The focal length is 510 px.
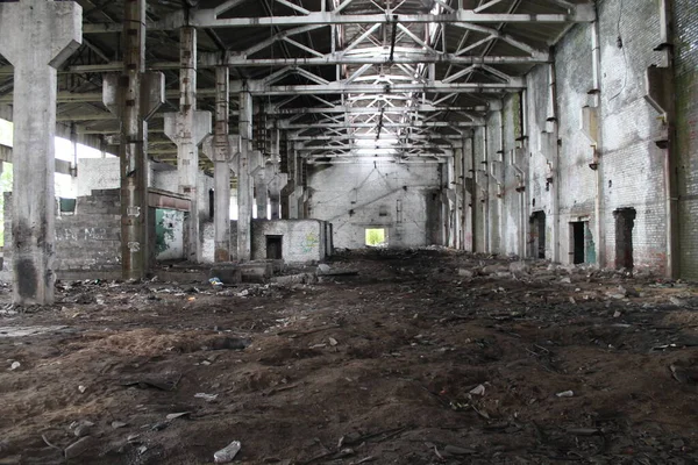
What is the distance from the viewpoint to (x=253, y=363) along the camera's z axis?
16.3 feet

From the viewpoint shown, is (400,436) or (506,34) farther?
(506,34)

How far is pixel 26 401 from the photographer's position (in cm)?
377

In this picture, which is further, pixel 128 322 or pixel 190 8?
pixel 190 8

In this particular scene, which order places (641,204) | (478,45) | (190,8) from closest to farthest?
(641,204), (190,8), (478,45)

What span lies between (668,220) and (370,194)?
31.5 metres

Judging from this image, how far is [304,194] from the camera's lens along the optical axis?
39.9 m

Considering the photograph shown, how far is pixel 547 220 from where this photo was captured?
1911cm

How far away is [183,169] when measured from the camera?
15828mm

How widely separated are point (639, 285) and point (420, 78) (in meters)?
13.0

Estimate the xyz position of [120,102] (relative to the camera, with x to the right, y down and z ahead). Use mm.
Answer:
(-5623, -3190, 12477)

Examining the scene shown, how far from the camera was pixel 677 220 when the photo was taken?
11172mm

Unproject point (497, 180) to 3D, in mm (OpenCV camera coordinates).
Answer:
(7356, -2567, 25156)

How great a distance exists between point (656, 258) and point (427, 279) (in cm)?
563

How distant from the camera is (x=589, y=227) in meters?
16.0

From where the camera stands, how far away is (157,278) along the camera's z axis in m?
13.0

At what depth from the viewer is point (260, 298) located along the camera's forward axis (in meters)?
10.3

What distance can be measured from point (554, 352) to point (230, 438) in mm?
3743

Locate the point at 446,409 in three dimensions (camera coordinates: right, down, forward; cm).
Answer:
(71, 129, 369)

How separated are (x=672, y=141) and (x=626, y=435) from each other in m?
10.2

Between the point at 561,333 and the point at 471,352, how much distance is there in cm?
163

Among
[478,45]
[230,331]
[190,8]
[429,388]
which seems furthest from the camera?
[478,45]

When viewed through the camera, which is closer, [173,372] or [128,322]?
[173,372]
